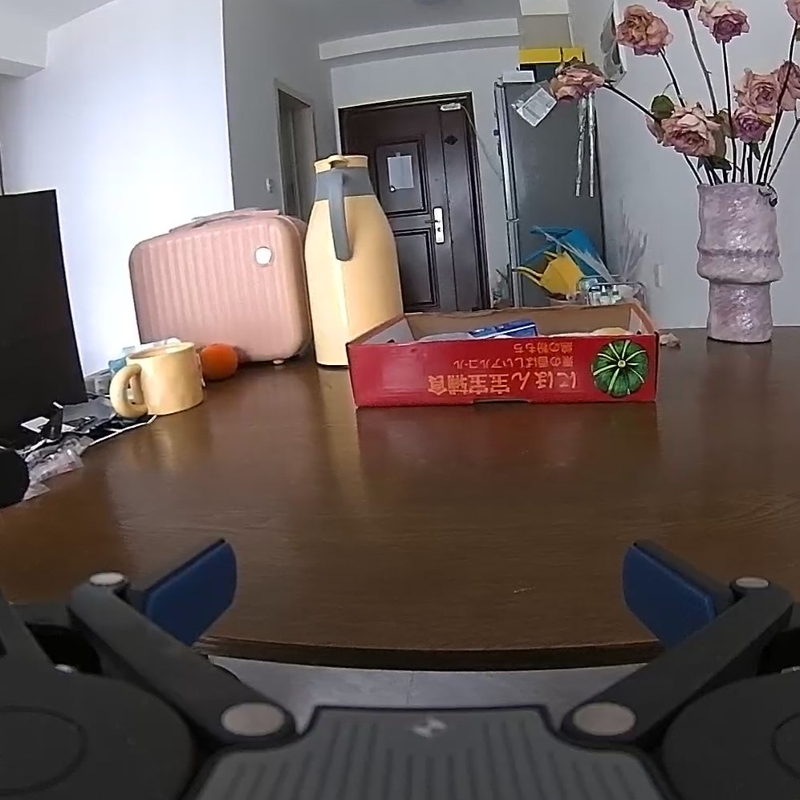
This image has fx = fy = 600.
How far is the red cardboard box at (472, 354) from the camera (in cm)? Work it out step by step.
Real size ≈ 32.5 cm
Opposite edges: (349, 357), (658, 351)
Apparent size = √((658 − 349)² + (357 − 351)²) = 309 px
Depth = focal length × real size / apparent size = 600 × 32.5 / 309 = 63.1 cm
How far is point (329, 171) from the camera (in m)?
0.80
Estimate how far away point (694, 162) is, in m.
1.55
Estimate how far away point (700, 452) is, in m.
0.45
